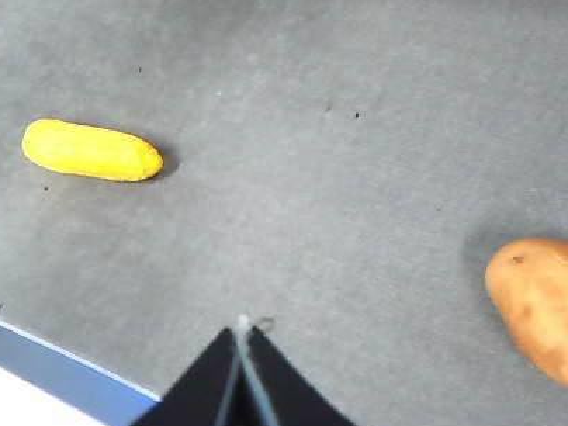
Width of the corn cob please. Give it in inches.
1.6 inches.
How far is the brown potato from where the picture was taken? Give it in inches.
13.3 inches.
dist the brown potato near x=563, y=311 to the corn cob near x=93, y=151? Give it in inches.
14.0 inches.
Tell me how far into the scene the corn cob sits, measured from the camera. Give it in inches.
20.2 inches.
